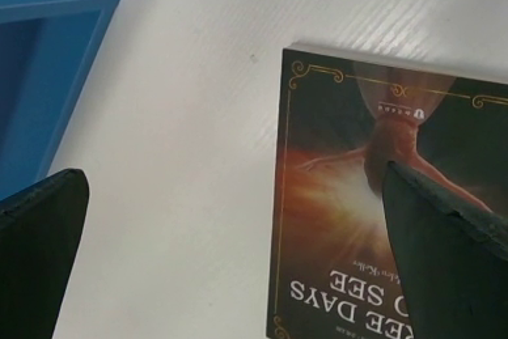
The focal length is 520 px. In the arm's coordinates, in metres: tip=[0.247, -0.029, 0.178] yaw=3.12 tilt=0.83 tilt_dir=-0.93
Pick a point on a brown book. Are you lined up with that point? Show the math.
Brown book: pixel (482, 138)
Spot straight below the gripper: (400, 89)
Error right in the image ~ 0.040 m
Error up in the image ~ -0.020 m
Image right, in the arm's axes = (cos(yaw), sin(yaw)) = (cos(3.12), sin(3.12)) = (-1.000, 0.022)
Image up, in the arm's axes = (-sin(yaw), cos(yaw)) = (-0.022, -1.000)
Move = error right * image right + error up * image up = 0.040 * (-1.000, 0.022) + (-0.020) * (-0.022, -1.000) = (-0.040, 0.021) m
New position = tip + move = (0.247, -0.029) + (-0.040, 0.021) = (0.207, -0.008) m
Length of the move = sqrt((-0.040)**2 + 0.021**2) = 0.045 m
Lined up (within 0.02 m)? 0.045 >= 0.02, so no
